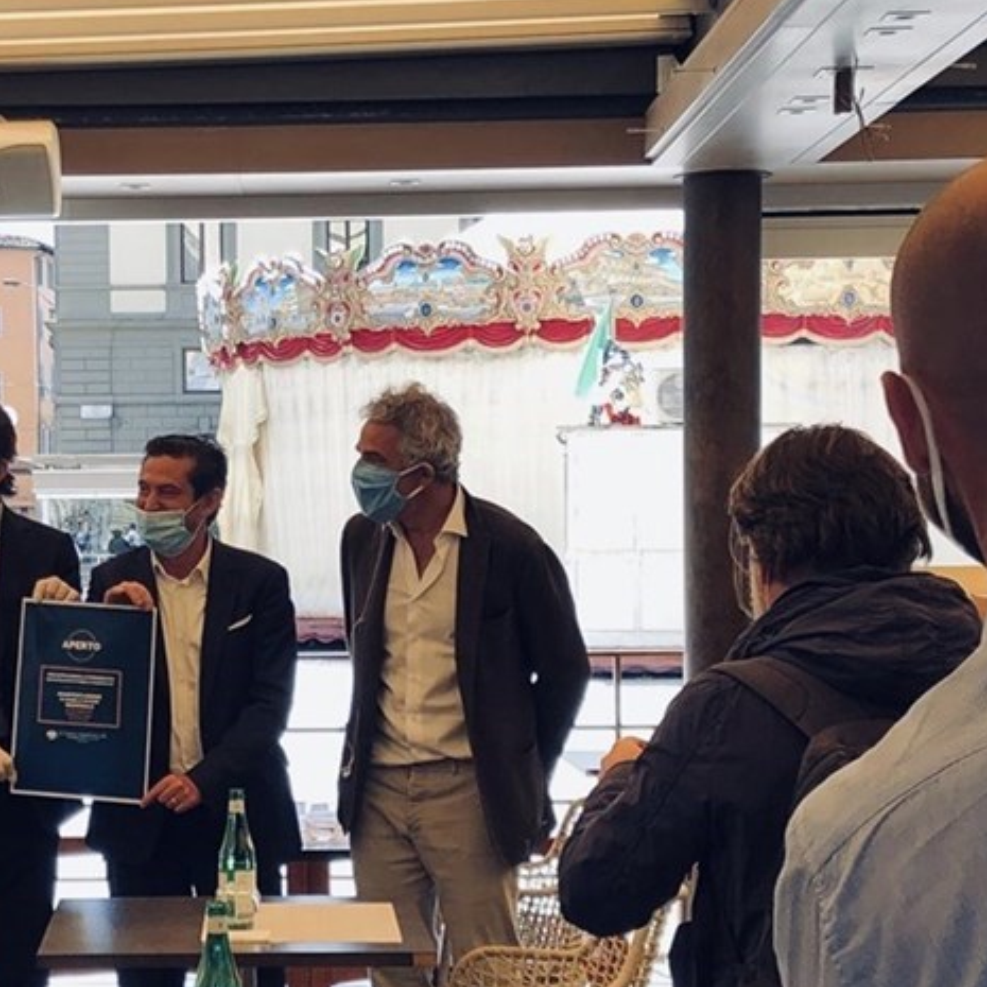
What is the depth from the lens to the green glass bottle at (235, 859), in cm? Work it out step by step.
Edges: (230, 791), (243, 929)
Real size across the view ~ 25.3 cm
Apparent size = sqrt((243 - 230)**2 + (929 - 791)**2) = 139 px
Focal length ~ 2010 px
Distance = focal length * real size / apparent size = 2010 * 25.3 / 139 = 365.8 cm
